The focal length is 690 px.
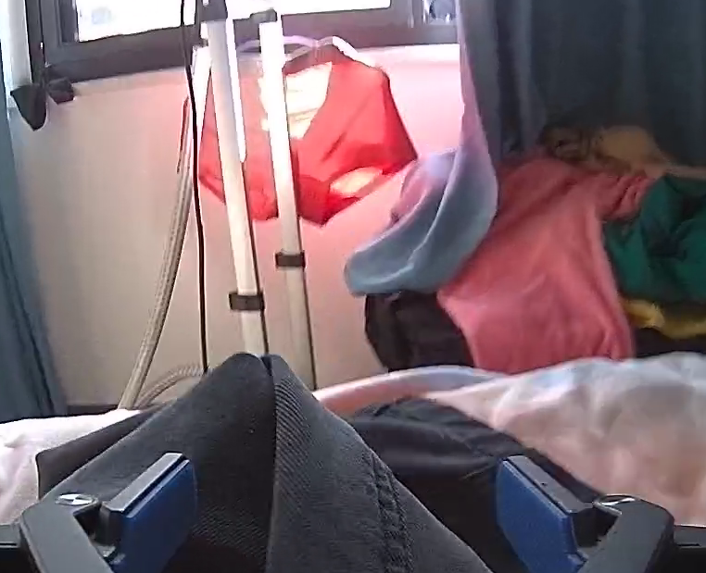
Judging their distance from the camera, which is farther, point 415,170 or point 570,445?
point 415,170

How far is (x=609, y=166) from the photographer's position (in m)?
1.261

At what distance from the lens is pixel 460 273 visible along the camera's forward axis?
3.737 ft

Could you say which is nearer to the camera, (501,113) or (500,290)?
(500,290)

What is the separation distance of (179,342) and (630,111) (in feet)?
3.780

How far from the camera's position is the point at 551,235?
44.34 inches

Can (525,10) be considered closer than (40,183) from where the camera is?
Yes

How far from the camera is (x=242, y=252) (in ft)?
3.285

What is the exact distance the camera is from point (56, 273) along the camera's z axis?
1.612m

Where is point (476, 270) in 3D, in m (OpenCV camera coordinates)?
(0.201, -0.026, 1.128)

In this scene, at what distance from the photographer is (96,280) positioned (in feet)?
5.312

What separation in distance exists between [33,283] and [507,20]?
3.990 feet

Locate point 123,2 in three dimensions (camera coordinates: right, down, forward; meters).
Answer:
(-0.572, -0.717, 1.591)

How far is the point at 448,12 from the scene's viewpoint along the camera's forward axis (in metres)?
1.523

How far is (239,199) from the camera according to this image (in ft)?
3.211

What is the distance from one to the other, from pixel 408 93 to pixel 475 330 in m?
0.636

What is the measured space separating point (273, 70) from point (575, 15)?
687 millimetres

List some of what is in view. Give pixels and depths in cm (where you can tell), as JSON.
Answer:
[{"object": "steamer stand", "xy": [229, 139], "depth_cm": 95.2}, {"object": "black garment", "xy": [332, 492]}]
